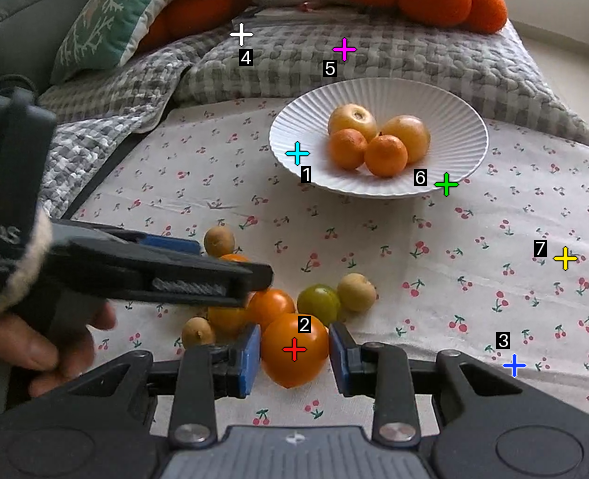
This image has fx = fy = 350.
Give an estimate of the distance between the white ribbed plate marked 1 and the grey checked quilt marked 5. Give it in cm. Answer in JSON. {"result_cm": 20.8}
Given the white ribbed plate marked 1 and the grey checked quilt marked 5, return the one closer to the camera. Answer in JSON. {"result": "white ribbed plate"}
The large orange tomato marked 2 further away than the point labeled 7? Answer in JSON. {"result": false}
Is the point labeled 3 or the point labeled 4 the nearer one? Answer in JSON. {"result": "point labeled 3"}
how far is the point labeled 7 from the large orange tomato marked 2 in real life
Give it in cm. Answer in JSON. {"result_cm": 26.1}
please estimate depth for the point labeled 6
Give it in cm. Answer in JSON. {"result_cm": 24.6}
